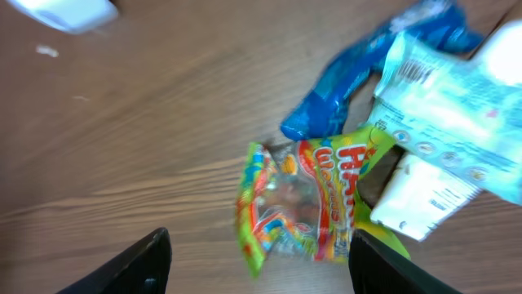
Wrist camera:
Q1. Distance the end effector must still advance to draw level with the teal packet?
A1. 10.9 centimeters

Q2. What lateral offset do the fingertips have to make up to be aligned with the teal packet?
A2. 13.5 centimeters to the right

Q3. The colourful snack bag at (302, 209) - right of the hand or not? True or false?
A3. True

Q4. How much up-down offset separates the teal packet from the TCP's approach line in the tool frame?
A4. 1.7 centimeters up

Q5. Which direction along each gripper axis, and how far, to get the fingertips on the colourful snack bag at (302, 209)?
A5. 4.1 centimeters to the right, then 9.0 centimeters down, then 13.4 centimeters forward

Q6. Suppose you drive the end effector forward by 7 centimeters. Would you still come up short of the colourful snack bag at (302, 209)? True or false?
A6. True

